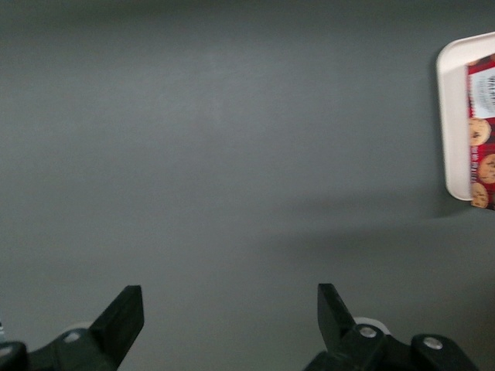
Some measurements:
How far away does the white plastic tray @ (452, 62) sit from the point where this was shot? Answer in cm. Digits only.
48.5
